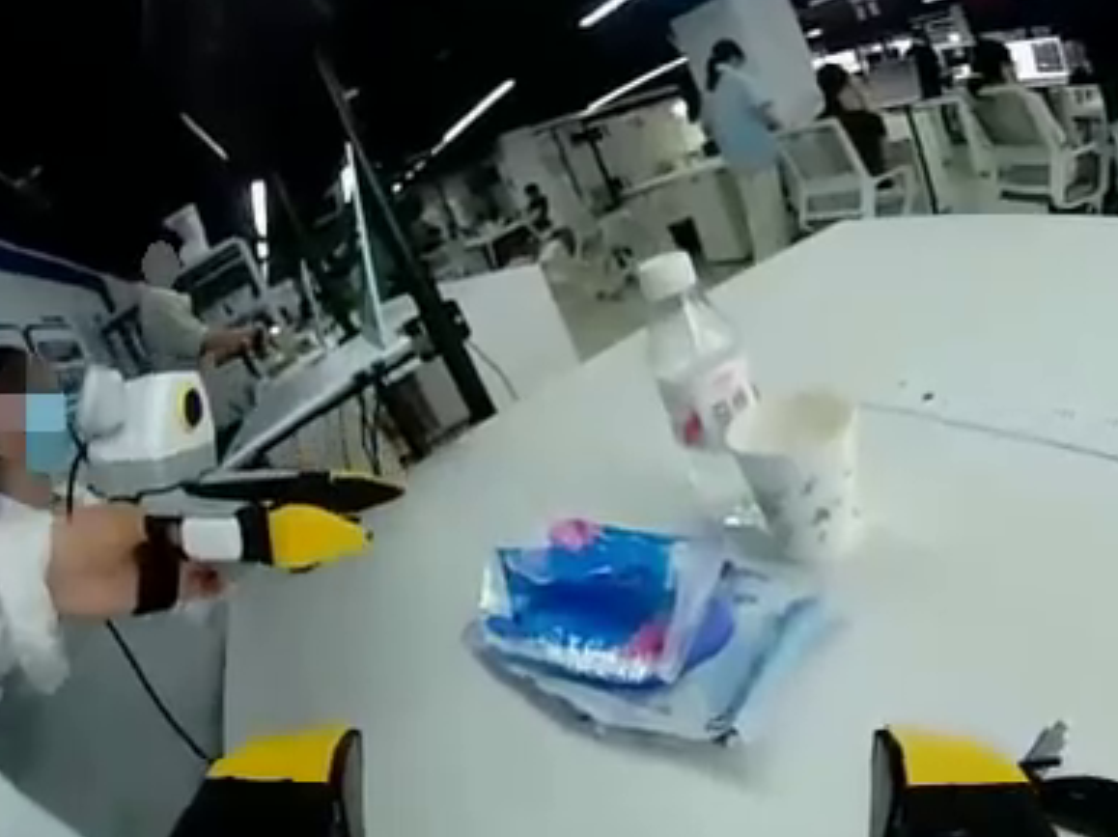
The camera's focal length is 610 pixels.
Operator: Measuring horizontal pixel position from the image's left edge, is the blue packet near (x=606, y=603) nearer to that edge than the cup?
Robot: yes
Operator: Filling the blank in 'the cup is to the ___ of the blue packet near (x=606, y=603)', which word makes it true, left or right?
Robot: right
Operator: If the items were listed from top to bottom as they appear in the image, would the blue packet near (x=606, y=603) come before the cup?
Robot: no
